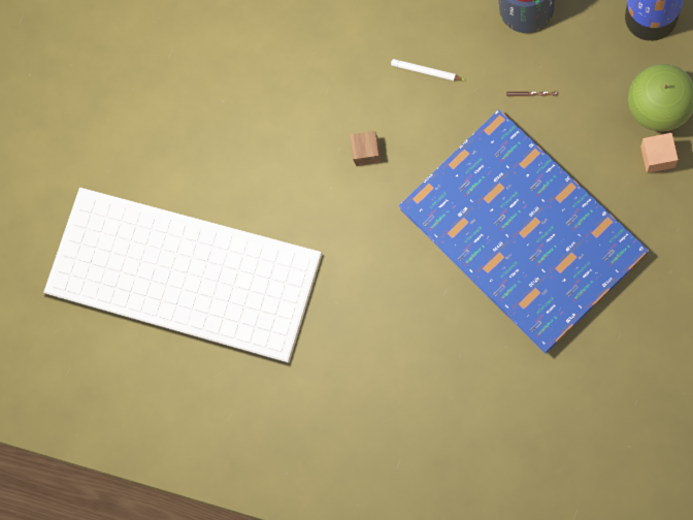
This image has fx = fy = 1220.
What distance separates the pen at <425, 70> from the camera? about 142cm
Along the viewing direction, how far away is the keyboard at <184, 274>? about 140cm
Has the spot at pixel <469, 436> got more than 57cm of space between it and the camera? yes
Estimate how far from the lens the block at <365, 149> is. about 139cm
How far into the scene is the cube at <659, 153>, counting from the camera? about 133cm
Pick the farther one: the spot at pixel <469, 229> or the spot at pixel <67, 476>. the spot at pixel <67, 476>
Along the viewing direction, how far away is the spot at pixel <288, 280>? about 139cm
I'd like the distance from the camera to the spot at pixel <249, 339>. about 138cm
